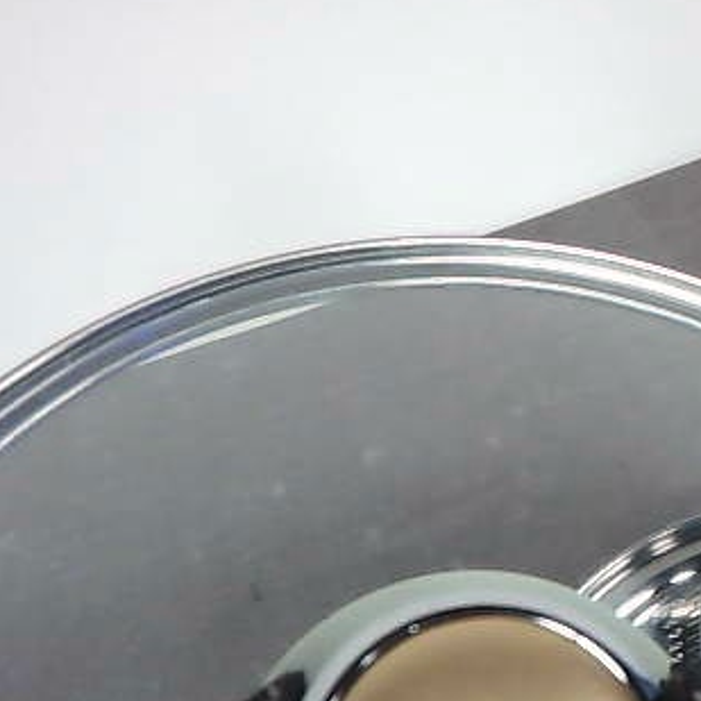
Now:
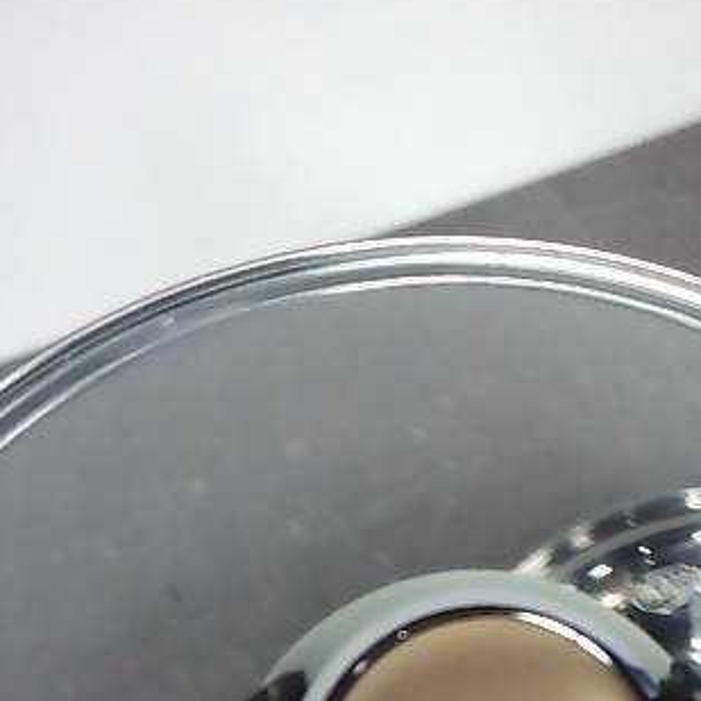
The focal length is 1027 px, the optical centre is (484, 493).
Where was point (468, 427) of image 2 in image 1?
[540, 438]
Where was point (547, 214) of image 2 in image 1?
[622, 224]
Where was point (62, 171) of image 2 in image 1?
[151, 185]
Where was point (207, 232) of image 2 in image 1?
[288, 244]
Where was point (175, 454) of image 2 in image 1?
[254, 461]
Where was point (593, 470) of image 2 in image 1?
[665, 482]
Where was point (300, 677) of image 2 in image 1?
on the gripper
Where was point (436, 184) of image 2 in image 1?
[511, 196]
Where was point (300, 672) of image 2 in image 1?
on the gripper
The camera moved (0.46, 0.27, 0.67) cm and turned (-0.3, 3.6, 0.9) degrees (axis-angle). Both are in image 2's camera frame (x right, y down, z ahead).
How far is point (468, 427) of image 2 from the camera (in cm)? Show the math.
Same point in image 1: (540, 438)
Lens distortion: small
Corrected for the turn = (540, 438) rotated by (0.3, -3.6, -0.9) degrees = (475, 432)
Parallax in x = 475 - 468 = 7 px, too small to triangulate
Estimated depth ≈ 64.6 cm
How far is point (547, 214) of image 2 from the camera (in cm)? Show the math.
Same point in image 1: (622, 224)
Lens distortion: small
Corrected for the turn = (622, 224) rotated by (0.3, -3.6, -0.9) degrees = (553, 218)
Parallax in x = 553 - 547 = 6 px, too small to triangulate
Estimated depth ≈ 81.1 cm
